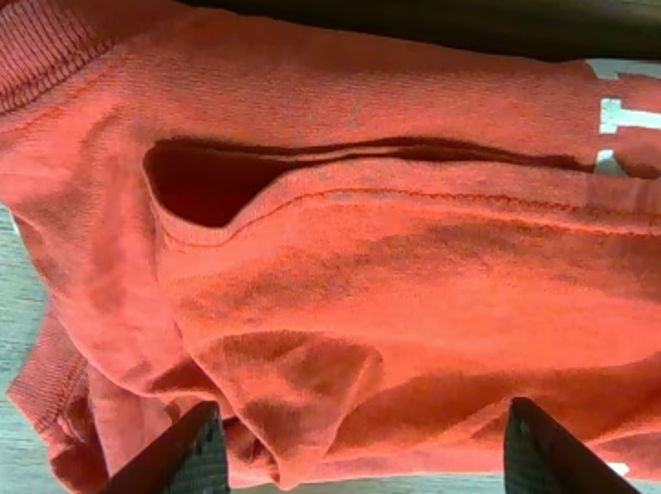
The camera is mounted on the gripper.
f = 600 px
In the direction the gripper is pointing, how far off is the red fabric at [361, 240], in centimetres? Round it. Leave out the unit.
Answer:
6
